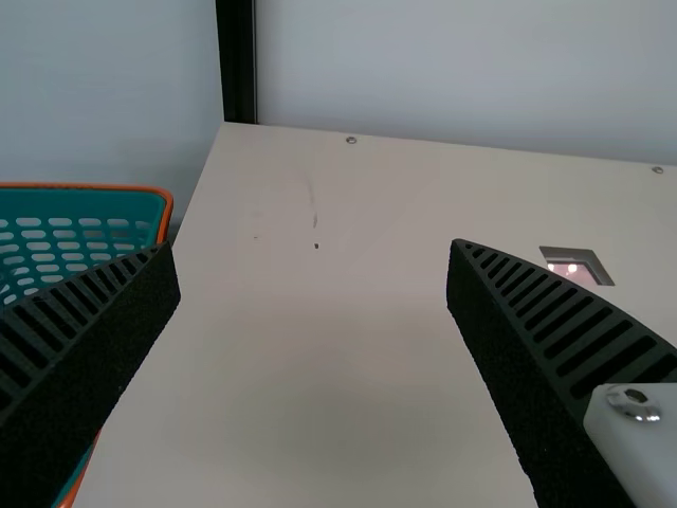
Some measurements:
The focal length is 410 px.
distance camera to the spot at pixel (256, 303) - 33.3 cm
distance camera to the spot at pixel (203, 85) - 54.9 cm
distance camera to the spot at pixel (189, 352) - 29.5 cm
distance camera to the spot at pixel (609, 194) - 51.8 cm
